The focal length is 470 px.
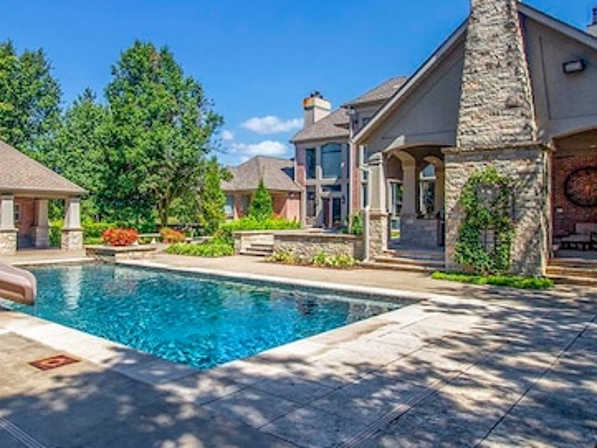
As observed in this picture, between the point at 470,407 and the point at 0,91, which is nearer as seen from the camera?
the point at 470,407

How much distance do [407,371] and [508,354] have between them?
65.1 inches

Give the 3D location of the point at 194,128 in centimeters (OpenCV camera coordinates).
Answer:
(-630, -573, 2729)

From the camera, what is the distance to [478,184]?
1360cm

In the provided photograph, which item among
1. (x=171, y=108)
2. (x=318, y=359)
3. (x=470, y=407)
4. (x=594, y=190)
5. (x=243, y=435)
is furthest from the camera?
(x=171, y=108)

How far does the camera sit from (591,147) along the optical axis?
17.1m

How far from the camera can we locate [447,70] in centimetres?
1496

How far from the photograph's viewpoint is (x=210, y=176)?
2655 cm

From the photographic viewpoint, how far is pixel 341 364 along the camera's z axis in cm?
591

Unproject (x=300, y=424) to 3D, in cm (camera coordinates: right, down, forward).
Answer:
(-1, 173, 415)

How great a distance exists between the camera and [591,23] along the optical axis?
20.4 metres

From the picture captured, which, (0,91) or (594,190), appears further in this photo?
(0,91)

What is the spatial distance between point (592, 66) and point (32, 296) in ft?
46.2

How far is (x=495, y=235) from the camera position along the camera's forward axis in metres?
13.3

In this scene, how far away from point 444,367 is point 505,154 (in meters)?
9.08

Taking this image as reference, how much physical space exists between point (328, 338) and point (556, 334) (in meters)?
3.47

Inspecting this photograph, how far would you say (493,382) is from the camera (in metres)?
5.44

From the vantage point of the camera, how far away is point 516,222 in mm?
13166

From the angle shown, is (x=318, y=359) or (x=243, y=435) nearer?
(x=243, y=435)

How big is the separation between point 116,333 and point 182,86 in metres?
22.0

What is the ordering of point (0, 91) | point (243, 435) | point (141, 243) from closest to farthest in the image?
1. point (243, 435)
2. point (141, 243)
3. point (0, 91)

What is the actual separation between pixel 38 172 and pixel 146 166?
581 cm

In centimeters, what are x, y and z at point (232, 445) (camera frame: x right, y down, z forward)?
(-53, 172, 368)
